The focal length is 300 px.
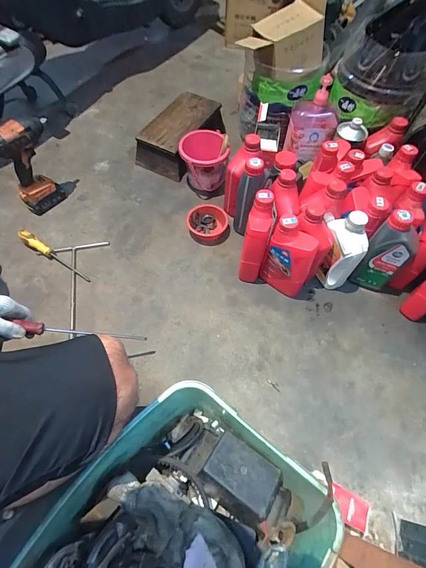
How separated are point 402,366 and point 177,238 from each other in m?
0.682

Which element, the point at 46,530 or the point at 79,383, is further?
the point at 46,530

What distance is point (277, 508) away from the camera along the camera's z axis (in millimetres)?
518

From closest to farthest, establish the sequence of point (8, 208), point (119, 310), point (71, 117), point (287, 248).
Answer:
point (287, 248)
point (119, 310)
point (8, 208)
point (71, 117)

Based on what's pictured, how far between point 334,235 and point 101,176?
0.786m

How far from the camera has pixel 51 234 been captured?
2.934 ft

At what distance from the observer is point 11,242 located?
87.1cm

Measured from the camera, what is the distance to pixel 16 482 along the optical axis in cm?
31.3

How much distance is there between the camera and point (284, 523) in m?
0.484

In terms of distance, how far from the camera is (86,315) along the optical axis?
2.503 feet

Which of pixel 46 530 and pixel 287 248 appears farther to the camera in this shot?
pixel 287 248

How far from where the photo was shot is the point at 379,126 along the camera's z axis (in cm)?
88.7

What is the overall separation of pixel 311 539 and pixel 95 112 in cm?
149.0

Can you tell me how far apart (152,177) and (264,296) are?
57.1cm

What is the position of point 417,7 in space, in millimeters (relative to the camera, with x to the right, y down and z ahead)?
(504, -681, 740)

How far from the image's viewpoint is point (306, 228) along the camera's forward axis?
2.238 feet

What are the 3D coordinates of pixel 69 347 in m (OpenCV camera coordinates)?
(-0.181, 0.080, 0.378)

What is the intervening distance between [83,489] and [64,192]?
0.841 m

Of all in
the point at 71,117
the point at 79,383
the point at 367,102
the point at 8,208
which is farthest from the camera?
the point at 71,117

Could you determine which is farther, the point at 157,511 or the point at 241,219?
the point at 241,219

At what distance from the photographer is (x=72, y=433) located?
33.0 cm

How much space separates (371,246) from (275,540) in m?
0.620

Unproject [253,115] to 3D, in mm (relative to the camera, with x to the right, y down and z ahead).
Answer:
(136, -563, 1004)
